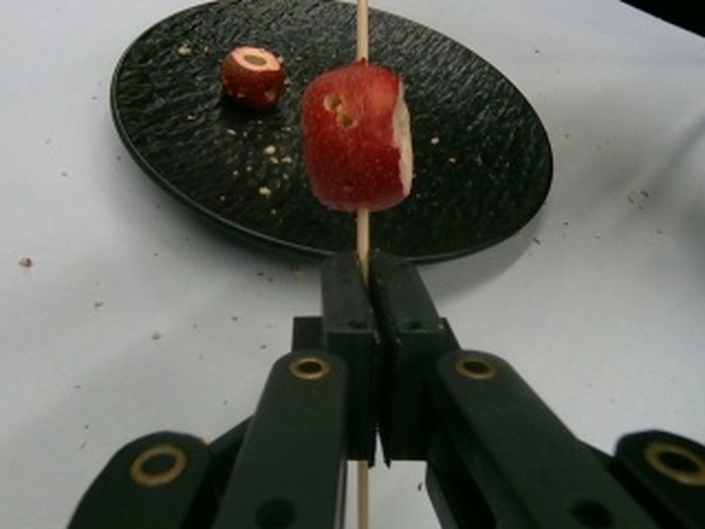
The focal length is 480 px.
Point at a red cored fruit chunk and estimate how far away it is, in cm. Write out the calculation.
Position in the image: (355, 113)
Opposite edges: (356, 62), (356, 208)
Size in pixels = 208 - 62 = 146 px
Real size ≈ 2.5 cm
Distance from the camera = focal length × real size / size in pixels = 480 × 2.5 / 146 = 8.2 cm
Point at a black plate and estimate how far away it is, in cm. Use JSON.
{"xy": [199, 142], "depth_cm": 20.5}
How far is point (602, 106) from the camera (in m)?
0.317
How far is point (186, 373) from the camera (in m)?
0.154
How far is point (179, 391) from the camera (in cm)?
15.0
